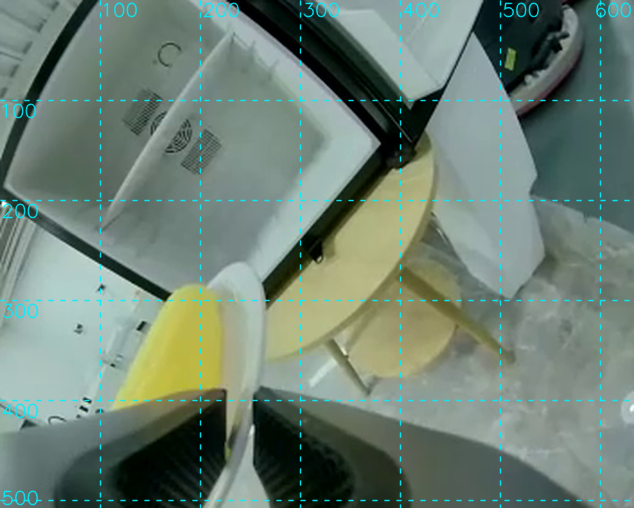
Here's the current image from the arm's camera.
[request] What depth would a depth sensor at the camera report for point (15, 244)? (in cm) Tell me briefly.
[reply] Point (15, 244) appears at a camera distance of 248.9 cm.
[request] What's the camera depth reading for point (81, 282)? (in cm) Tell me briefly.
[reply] The distance from the camera to point (81, 282) is 310.6 cm.
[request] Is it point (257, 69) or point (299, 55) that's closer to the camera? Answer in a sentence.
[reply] Of the two, point (257, 69) and point (299, 55), the one nearest the camera is point (299, 55).
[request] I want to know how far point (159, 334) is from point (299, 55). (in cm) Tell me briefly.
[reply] Point (159, 334) and point (299, 55) are 36.1 cm apart.
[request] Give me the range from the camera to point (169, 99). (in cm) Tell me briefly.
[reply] The photo places point (169, 99) at a depth of 43.5 cm.
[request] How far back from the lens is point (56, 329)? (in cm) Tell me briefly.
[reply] The camera sees point (56, 329) at a depth of 318.6 cm.
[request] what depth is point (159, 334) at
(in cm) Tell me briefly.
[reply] The depth of point (159, 334) is 12.3 cm.
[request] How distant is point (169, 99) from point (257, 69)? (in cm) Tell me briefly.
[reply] Straight-line distance, point (257, 69) to point (169, 99): 19.3 cm.
